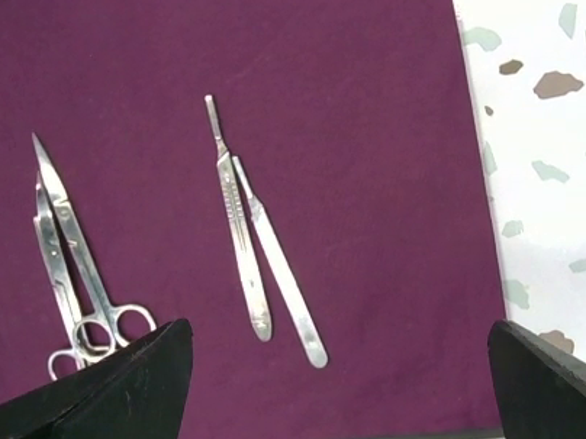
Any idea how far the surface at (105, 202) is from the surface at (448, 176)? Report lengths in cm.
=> 19.1 cm
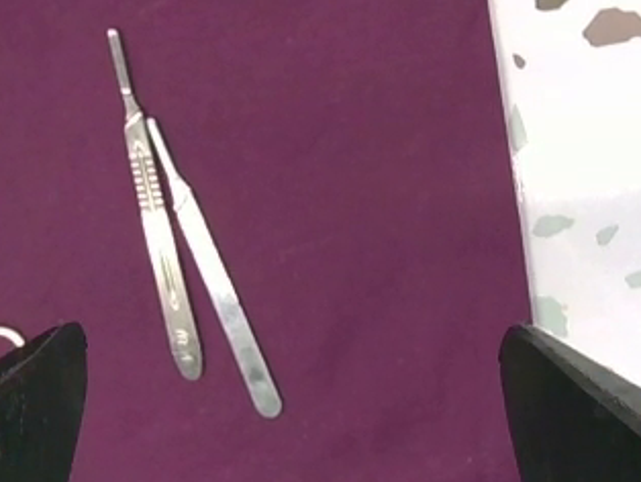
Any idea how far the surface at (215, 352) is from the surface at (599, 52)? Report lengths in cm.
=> 17.6 cm
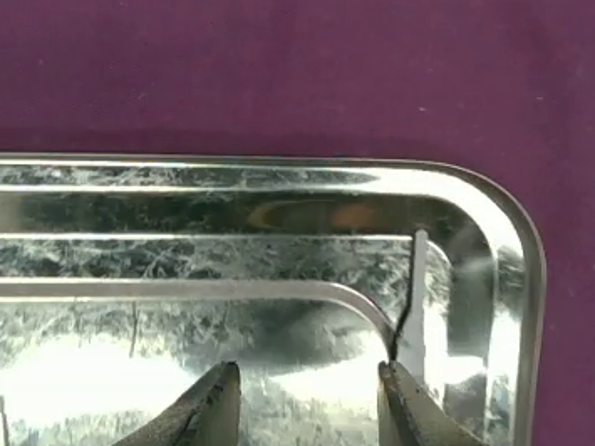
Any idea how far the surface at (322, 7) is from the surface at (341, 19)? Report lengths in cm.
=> 0.6 cm
